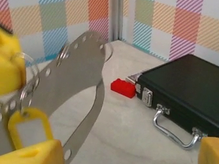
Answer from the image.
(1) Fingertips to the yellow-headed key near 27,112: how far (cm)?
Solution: About 8.1 cm
